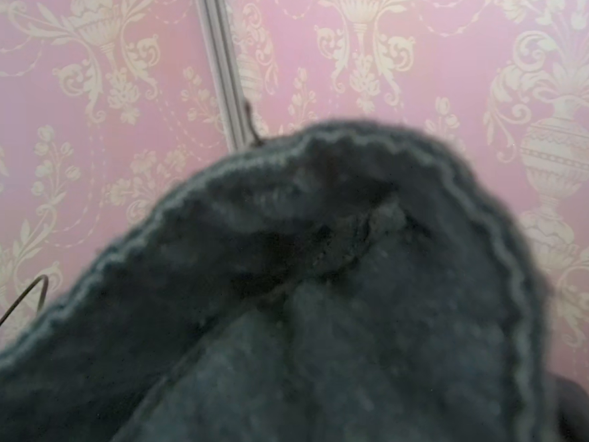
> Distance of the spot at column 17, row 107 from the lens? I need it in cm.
65.6 centimetres.
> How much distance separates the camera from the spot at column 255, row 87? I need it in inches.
33.8 inches.
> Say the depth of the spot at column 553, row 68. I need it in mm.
463 millimetres.
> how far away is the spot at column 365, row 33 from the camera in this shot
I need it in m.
0.611 metres.
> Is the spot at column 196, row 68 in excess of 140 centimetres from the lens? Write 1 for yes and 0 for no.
0
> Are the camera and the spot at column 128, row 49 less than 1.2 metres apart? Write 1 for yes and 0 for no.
1
